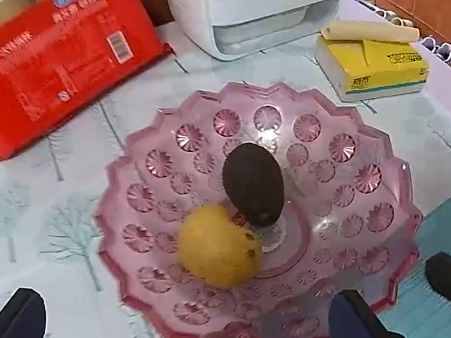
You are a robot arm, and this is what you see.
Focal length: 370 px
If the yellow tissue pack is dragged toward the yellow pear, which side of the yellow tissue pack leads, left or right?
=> left
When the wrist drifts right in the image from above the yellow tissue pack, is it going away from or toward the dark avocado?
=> away from
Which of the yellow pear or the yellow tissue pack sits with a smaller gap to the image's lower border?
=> the yellow pear
